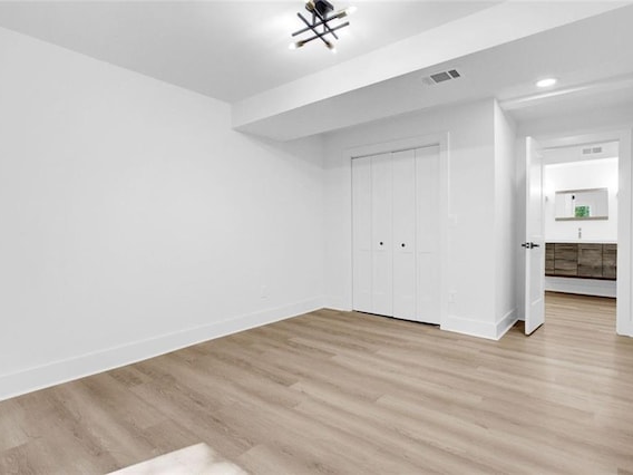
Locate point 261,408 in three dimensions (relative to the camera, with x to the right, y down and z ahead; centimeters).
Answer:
(-36, 111, 231)

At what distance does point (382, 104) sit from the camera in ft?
10.8

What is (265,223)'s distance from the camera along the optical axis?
14.6 ft

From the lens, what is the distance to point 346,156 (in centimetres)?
497

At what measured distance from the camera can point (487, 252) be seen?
362cm

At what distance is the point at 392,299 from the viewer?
179 inches

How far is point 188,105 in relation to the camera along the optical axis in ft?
12.1

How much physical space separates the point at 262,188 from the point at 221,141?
75cm

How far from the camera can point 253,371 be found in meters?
2.92

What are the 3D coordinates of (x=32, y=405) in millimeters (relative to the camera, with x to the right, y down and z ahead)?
(-1905, 1129, 2468)

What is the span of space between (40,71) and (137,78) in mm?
727

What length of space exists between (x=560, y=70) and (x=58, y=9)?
11.4ft

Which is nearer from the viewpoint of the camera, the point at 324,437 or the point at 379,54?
the point at 324,437

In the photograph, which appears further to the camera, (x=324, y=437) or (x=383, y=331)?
(x=383, y=331)

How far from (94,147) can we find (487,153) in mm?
3696

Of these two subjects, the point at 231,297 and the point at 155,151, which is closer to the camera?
the point at 155,151

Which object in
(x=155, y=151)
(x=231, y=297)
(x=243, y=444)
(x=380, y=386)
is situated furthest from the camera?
(x=231, y=297)

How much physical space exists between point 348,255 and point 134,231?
273 centimetres

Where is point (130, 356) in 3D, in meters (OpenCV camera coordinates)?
(-1.64, 1.05, 3.22)

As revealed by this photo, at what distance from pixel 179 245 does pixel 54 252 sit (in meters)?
1.03

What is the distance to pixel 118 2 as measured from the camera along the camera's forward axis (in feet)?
7.57

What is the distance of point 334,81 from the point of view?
3.07m

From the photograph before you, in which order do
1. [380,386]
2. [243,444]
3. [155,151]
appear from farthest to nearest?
[155,151] > [380,386] > [243,444]
